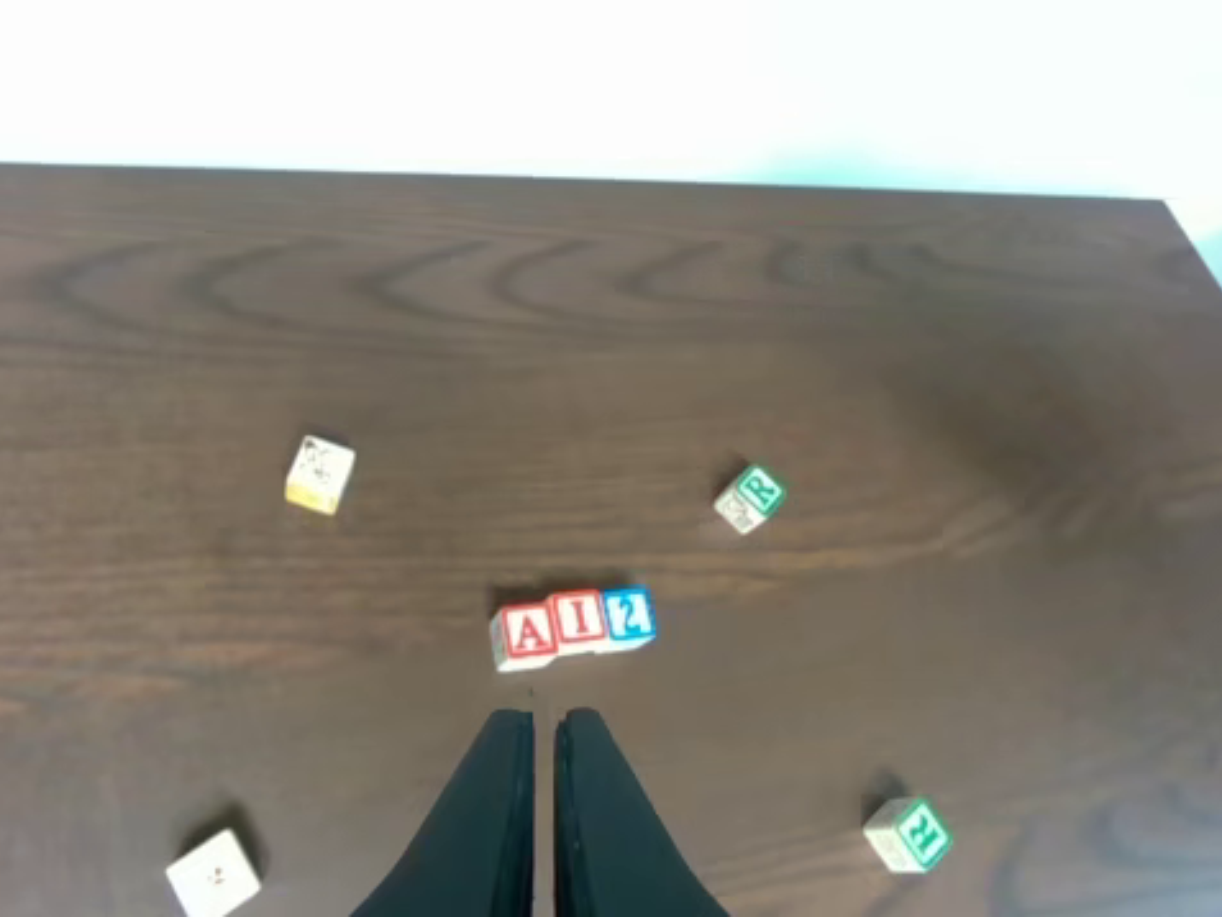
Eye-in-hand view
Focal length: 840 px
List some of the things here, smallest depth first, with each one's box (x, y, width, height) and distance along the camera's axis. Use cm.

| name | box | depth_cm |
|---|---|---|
| white letter block | [489, 605, 69, 69] | 46.0 |
| white letter block | [284, 435, 72, 80] | 46.9 |
| white letter block | [863, 797, 90, 76] | 47.0 |
| white letter block | [548, 589, 59, 67] | 47.2 |
| blue number block | [602, 587, 54, 64] | 48.2 |
| white letter block | [715, 466, 71, 69] | 54.3 |

